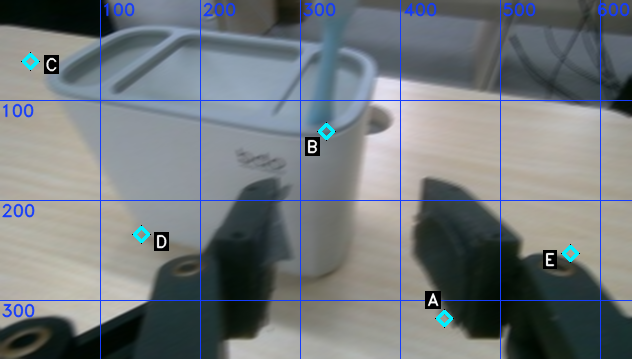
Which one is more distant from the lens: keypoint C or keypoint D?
keypoint C

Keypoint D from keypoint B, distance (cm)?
17.2 cm

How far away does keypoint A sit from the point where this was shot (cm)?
19.9 cm

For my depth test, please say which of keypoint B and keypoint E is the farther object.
keypoint E

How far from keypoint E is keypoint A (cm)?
10.2 cm

